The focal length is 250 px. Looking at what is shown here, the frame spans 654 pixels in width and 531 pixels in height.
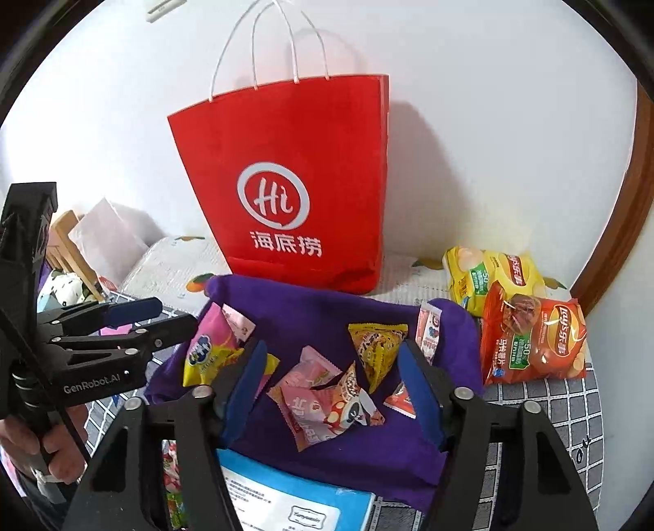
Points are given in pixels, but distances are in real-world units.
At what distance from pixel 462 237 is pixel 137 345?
42.6 cm

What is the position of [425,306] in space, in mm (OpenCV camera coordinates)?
(102, 31, 259)

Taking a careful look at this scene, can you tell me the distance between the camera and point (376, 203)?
0.764 feet

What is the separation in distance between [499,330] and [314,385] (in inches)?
8.34

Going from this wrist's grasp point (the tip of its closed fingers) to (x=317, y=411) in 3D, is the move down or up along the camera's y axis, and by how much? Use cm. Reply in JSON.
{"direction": "down", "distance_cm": 7.5}

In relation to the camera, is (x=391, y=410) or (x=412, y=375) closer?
(x=412, y=375)

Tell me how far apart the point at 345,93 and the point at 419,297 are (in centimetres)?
27.7

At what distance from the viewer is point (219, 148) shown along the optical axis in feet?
0.702

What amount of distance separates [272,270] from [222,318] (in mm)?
109

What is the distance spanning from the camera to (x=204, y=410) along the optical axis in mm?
65

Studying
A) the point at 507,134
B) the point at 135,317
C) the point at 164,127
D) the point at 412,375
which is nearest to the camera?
the point at 412,375

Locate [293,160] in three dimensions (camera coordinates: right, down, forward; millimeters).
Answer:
(-35, -109, 213)

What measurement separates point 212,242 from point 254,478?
0.435 m

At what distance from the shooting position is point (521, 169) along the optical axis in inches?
10.24

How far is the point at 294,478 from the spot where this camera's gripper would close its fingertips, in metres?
0.127

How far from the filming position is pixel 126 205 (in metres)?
0.461

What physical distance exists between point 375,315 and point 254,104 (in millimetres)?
262

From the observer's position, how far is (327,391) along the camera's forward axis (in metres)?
0.209

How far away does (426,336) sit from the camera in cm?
24.7

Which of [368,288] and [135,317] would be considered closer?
[135,317]

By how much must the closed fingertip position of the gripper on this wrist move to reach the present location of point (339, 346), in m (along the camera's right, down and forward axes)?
(0.007, 0.045, 0.161)

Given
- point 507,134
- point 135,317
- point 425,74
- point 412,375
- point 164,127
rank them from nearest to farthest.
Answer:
point 412,375 → point 135,317 → point 425,74 → point 507,134 → point 164,127

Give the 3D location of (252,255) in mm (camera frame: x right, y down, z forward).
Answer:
(-109, -31, 334)

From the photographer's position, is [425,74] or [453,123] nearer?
[425,74]

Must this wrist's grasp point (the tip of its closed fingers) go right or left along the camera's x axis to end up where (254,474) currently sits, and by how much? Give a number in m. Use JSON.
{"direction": "left", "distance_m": 0.064}

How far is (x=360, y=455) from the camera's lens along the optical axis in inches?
8.03

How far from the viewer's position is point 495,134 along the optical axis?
24.1cm
